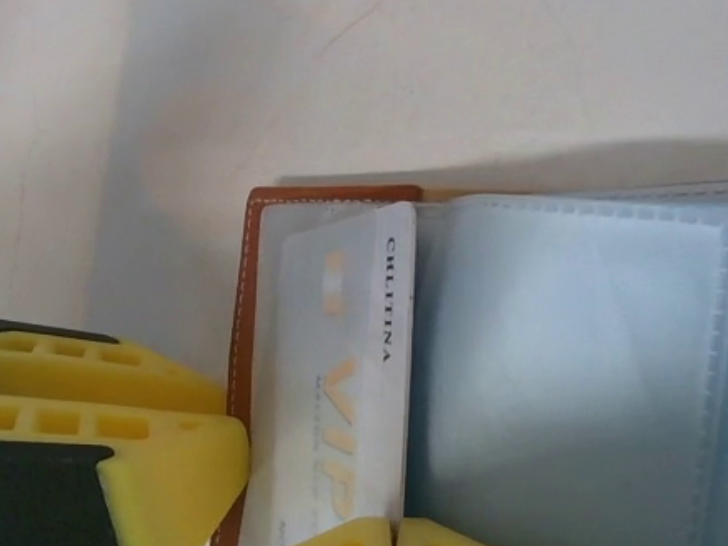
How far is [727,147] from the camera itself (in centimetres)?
8.1

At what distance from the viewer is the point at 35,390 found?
0.150 m

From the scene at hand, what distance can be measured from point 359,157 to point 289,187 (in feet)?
0.067

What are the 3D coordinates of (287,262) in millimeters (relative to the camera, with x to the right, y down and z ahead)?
(-16, -2, 143)

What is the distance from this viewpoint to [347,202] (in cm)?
13.1

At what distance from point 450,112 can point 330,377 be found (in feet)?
0.173

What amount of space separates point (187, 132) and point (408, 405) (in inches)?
5.25

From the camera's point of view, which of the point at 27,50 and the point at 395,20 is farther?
the point at 27,50

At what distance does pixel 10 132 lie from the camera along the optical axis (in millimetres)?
392

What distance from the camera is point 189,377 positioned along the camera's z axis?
0.164m

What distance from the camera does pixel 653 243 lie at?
80 millimetres

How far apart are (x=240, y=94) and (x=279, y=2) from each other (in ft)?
0.083

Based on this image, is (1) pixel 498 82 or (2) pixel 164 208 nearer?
(1) pixel 498 82

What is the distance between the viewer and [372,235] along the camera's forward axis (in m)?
0.114

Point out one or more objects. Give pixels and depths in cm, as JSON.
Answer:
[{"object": "pale inner sleeve", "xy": [573, 388], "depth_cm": 8.6}]

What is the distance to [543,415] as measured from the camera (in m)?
0.089

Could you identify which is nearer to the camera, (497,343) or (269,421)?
(497,343)

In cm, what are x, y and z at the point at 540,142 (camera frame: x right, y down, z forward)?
(2.8, -2.0, 10.4)
